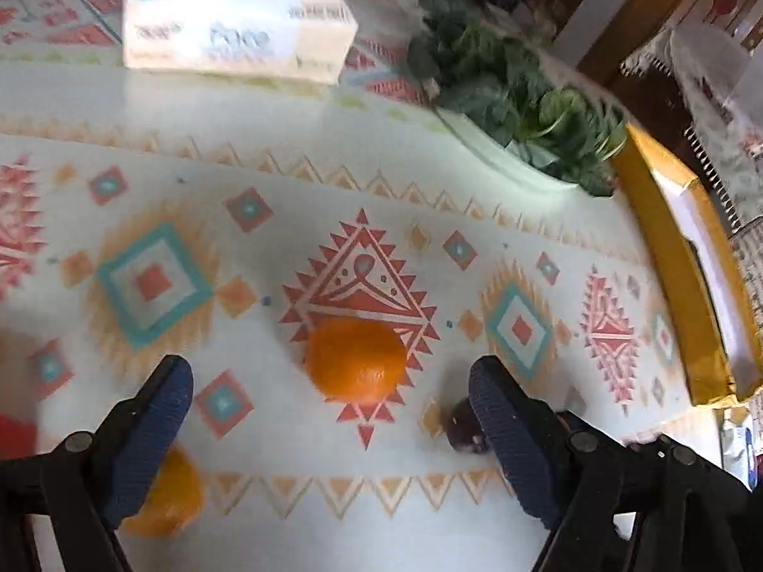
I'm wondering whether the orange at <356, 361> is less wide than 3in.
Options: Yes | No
Yes
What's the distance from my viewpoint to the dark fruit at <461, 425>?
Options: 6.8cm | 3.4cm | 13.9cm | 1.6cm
13.9cm
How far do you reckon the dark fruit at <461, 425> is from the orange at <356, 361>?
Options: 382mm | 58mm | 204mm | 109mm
58mm
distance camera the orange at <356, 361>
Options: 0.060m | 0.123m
0.123m
